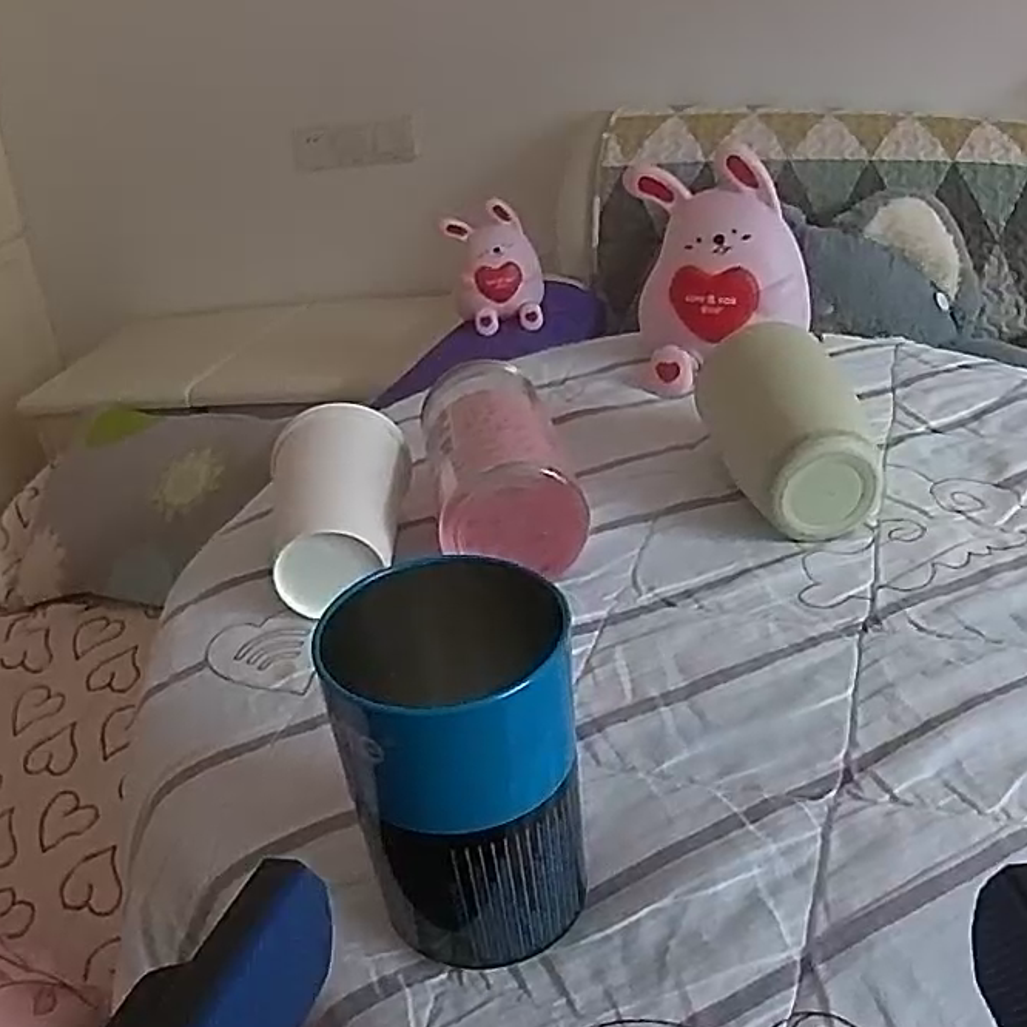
> Determine whether the blue cup is narrower than 0.03 metres.
no
> From this vantage point, how far off is the pink plush rabbit at pixel (728, 267), in m?
The pink plush rabbit at pixel (728, 267) sits about 0.577 metres away.
> what's the real distance the pink plush rabbit at pixel (728, 267) to the blue cup at pixel (437, 657)
Report lengths in m.
That's roughly 0.411 metres.
